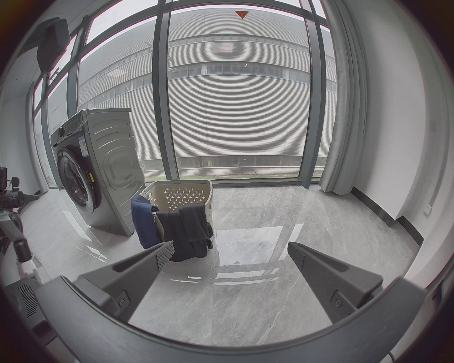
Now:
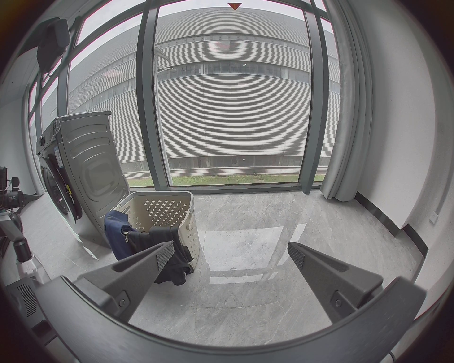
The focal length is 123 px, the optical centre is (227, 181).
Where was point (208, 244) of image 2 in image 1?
[221, 228]
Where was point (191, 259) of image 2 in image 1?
[212, 235]
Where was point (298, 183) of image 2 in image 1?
[298, 178]
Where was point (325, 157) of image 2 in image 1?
[323, 157]
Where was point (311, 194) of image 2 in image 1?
[310, 188]
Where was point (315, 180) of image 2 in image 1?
[313, 176]
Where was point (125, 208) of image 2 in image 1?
[148, 194]
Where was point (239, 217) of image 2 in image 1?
[246, 206]
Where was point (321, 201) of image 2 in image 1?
[319, 194]
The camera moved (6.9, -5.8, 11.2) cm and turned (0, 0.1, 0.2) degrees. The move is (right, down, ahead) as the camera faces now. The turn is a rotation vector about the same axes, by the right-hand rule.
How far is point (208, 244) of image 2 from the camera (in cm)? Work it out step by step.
In image 1: (221, 228)
Lens distortion: too large to triangulate
Depth by eye: about 69.1 cm
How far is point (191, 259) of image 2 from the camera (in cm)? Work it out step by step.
In image 1: (212, 235)
Lens distortion: too large to triangulate
Depth by eye: about 41.3 cm
